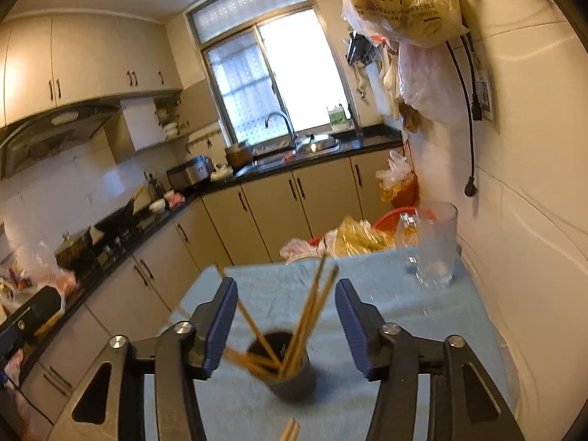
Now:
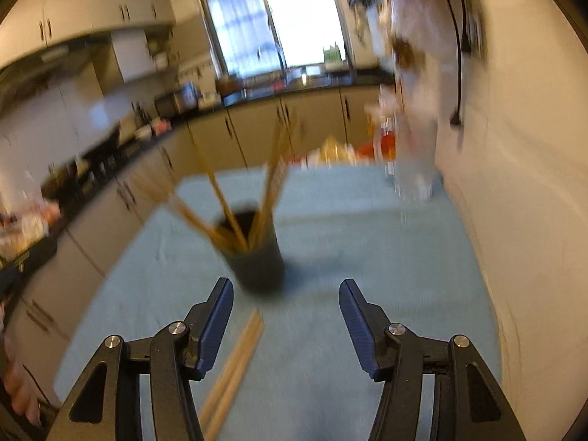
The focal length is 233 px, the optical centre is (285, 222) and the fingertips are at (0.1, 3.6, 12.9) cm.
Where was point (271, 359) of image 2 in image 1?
out of view
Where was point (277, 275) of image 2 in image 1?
[310, 386]
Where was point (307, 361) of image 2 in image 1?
out of view
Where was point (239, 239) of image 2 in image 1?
[273, 360]
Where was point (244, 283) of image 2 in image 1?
[280, 396]
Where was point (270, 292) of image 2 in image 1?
[304, 402]
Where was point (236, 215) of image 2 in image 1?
[267, 336]
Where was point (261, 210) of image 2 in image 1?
[295, 335]
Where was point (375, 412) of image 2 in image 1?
out of view
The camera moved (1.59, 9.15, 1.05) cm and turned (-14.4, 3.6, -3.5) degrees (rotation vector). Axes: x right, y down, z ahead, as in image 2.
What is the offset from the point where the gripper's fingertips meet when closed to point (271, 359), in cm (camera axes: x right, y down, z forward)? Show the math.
Match in image 1: out of view, so can't triangulate
Depth ≈ 24.2 cm
Right of the camera ≈ -1.6 cm
Down from the camera ≈ 16.3 cm
From the fingertips = (right, down, depth) - fingertips = (-1.6, 16.3, 24.2) - (0.1, 3.6, 12.9) = (-1.7, 12.7, 11.3) cm
Between the fingers? no
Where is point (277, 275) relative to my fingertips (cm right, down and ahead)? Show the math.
Match in image 1: (310, 386)
Lens distortion: too large to triangulate
Depth ≈ 31.4 cm
Right of the camera ≈ -1.1 cm
Down from the camera ≈ 7.3 cm
From the fingertips = (right, down, depth) - fingertips = (-1.1, 7.3, 31.4) - (0.1, 3.6, 12.9) = (-1.2, 3.7, 18.5) cm
Between the fingers? no
